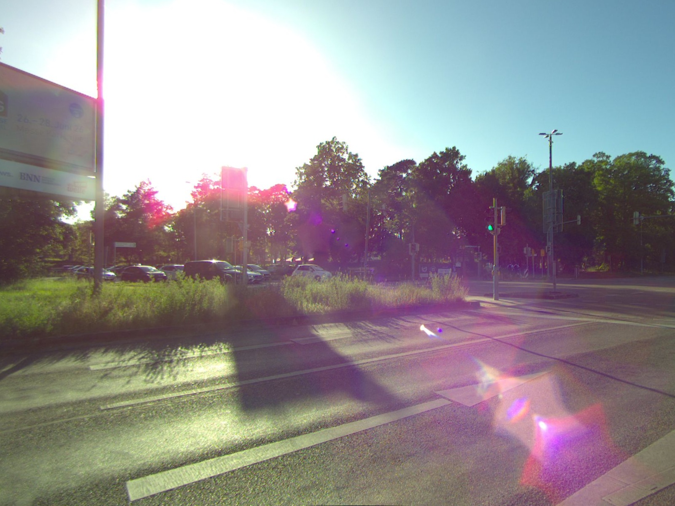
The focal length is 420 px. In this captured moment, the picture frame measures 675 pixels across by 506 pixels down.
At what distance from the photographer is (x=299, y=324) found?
8.48 meters

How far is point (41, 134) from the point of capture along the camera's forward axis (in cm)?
828

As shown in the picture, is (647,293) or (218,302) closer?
(218,302)

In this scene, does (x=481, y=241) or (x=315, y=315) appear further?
(x=481, y=241)

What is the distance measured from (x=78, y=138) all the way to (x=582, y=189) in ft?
218

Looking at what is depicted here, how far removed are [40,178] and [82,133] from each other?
1299mm

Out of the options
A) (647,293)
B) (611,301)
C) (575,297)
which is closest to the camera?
(611,301)

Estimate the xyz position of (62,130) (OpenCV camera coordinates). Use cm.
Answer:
(-547, -236, 865)

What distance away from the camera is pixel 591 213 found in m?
62.9

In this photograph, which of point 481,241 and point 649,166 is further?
point 649,166

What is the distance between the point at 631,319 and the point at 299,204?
154ft

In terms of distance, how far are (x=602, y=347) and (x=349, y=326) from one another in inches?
177

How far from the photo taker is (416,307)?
11164 mm

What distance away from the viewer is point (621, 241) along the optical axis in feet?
219

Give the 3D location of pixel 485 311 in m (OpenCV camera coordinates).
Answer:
(3.84, 1.46, 10.57)

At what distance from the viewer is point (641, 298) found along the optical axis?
14156 mm

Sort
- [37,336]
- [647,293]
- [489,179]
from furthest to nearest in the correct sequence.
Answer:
[489,179], [647,293], [37,336]

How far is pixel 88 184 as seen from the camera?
9.07 m

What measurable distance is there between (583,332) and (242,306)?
22.8 ft

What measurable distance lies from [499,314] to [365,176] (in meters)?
51.2

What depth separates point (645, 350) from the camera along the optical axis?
630 centimetres

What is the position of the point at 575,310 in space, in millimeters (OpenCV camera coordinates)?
(6379, 1481, 10754)

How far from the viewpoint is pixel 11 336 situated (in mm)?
6651
